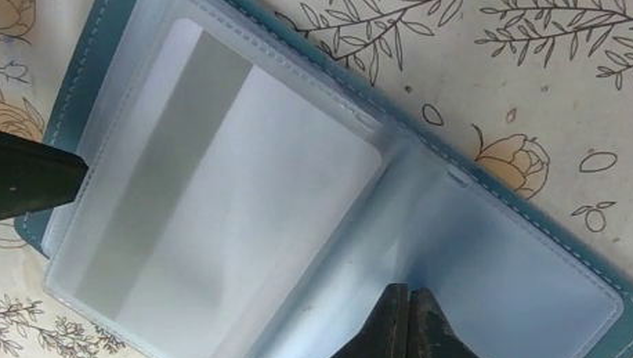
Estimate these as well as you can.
Measure point (x=622, y=307) to point (x=355, y=82), straight line. Report lengths in cm. Say it as you would aloud.
eight centimetres
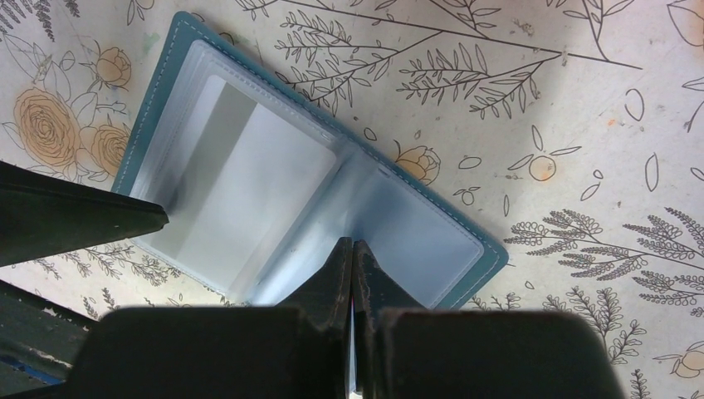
Measure point (x=486, y=55) to point (x=282, y=365), straight line. Report lengths in cm. Say it as you would aloud.
twelve centimetres
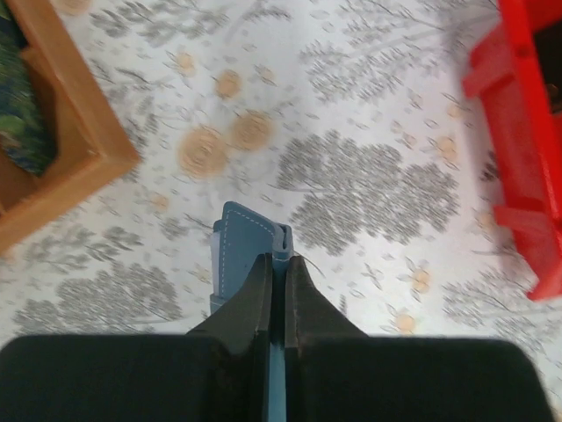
Measure point (x=207, y=322) to point (x=376, y=372), straight line. Report lengths in cm. Say it as you would aloud.
six centimetres
